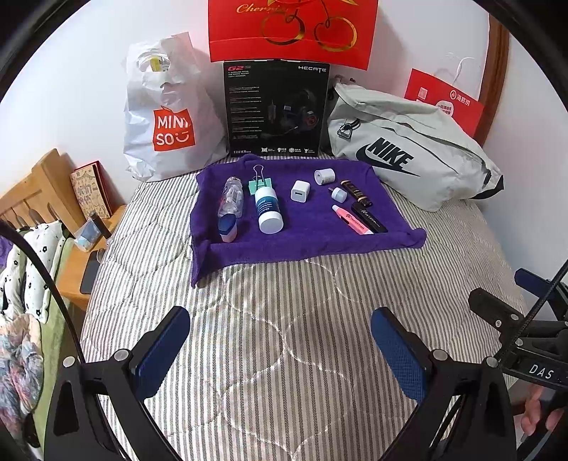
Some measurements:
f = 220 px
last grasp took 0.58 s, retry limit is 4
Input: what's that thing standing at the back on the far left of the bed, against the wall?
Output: a white plastic shopping bag
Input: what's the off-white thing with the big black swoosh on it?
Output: it's a nike bag.
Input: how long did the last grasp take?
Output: 0.58 s
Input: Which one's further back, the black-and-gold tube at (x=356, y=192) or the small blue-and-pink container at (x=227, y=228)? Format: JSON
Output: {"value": "black-and-gold tube"}
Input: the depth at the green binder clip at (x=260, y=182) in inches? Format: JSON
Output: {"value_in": 15.2}
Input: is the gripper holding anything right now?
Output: no, nothing
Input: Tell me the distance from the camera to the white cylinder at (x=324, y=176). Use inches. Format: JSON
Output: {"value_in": 15.7}
